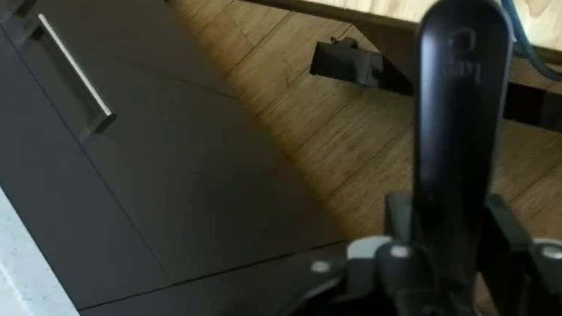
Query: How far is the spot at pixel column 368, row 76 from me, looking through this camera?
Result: 122.7 cm.
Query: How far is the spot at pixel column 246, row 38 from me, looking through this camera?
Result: 145.5 cm.
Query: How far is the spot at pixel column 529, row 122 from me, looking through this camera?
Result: 104.1 cm.
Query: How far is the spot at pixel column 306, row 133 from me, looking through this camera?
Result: 136.1 cm.
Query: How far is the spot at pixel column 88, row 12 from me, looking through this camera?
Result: 98.5 cm.
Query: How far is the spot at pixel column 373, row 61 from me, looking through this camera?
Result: 122.5 cm.
